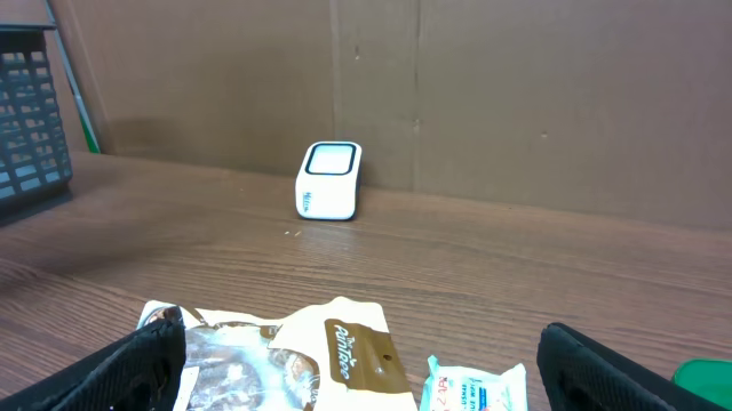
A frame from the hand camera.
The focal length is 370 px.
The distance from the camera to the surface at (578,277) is 41.4 cm.
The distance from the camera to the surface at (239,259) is 46.3 cm.
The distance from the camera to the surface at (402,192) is 64.7 cm.
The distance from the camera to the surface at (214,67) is 70.6 cm.
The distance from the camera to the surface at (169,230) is 54.0 cm.
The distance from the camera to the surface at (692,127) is 46.8 cm.
